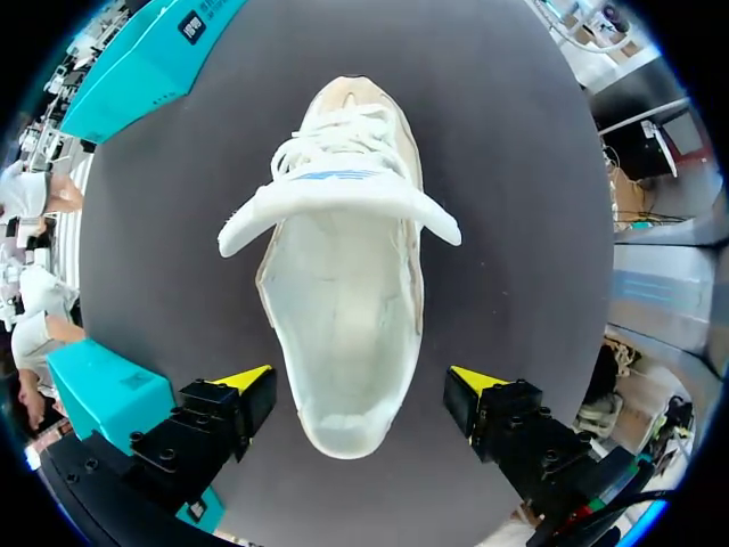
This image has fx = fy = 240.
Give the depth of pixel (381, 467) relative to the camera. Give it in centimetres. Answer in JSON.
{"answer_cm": 24.1}
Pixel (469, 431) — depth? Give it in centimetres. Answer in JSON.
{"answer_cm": 7.1}
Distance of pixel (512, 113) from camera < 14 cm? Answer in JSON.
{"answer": false}
